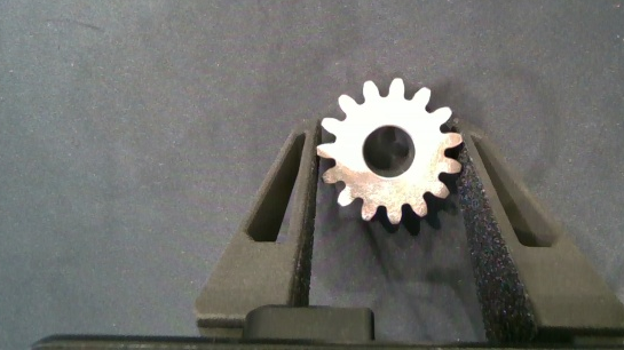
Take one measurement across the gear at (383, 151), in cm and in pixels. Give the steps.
True size ~ 3.7 cm
Opposite edges: (336, 162), (459, 135)
Apparent size = sqrt((459 - 336)**2 + (162 - 135)**2) = 126 px
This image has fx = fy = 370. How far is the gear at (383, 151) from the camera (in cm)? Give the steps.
Distance = focal length * true size / apparent size = 370 * 3.7 / 126 = 10.9 cm
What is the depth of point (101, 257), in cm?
14.0
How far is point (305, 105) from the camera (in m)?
0.132
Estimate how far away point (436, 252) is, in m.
0.135
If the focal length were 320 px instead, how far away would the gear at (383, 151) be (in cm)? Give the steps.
Distance = focal length * true size / apparent size = 320 * 3.7 / 126 = 9.4 cm
